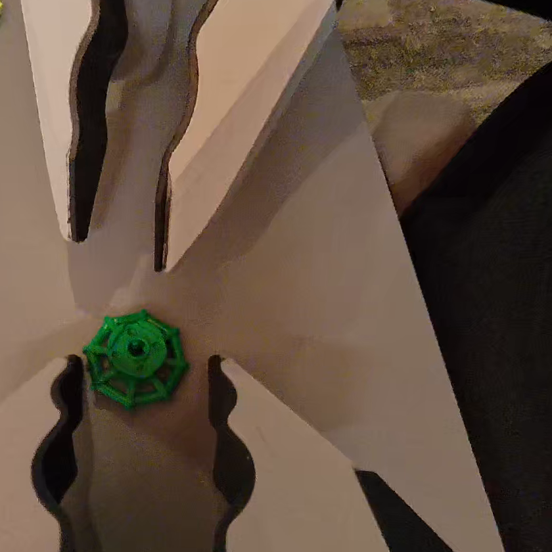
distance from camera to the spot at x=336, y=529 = 79 millimetres
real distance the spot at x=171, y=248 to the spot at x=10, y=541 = 85 millimetres
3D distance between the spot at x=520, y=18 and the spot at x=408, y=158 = 1281 millimetres
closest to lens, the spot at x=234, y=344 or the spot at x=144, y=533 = the spot at x=144, y=533
